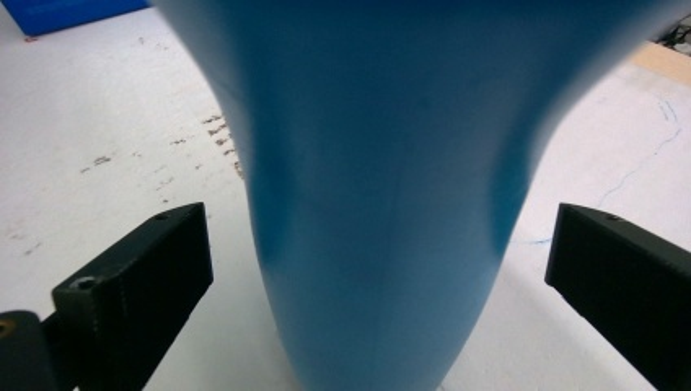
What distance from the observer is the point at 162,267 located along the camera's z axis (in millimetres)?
73

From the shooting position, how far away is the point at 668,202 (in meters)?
0.174

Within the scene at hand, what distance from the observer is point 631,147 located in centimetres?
19.9

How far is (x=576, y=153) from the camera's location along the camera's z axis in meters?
0.198

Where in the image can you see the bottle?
[375, 163]

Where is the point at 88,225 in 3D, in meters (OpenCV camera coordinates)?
(-0.129, 0.015, 0.177)

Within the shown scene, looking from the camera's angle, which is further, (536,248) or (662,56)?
(662,56)

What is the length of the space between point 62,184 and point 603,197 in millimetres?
288

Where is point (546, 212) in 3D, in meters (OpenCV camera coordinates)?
(0.099, 0.009, 0.173)

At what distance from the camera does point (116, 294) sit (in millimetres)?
60

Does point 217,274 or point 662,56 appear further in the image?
point 662,56

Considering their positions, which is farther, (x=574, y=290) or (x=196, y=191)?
(x=196, y=191)

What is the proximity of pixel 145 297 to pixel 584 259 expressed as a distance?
3.77 inches

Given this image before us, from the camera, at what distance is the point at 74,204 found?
0.611 feet

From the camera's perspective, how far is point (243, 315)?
0.147 metres

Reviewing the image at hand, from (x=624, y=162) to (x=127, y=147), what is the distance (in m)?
0.285

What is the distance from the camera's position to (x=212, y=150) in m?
0.209

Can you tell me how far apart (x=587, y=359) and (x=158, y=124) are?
0.831ft
